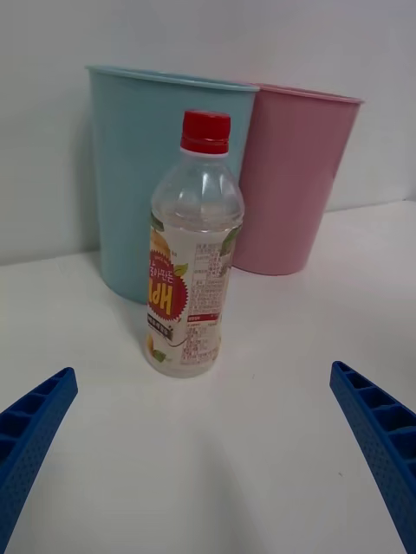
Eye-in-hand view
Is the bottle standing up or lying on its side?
standing upright
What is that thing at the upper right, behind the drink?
a pink bin
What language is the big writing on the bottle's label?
Korean
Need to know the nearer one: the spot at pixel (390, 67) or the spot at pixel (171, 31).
The spot at pixel (171, 31)
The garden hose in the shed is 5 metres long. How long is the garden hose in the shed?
The garden hose is 5 metres long.
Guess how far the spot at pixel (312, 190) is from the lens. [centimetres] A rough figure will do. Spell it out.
Forty-two centimetres
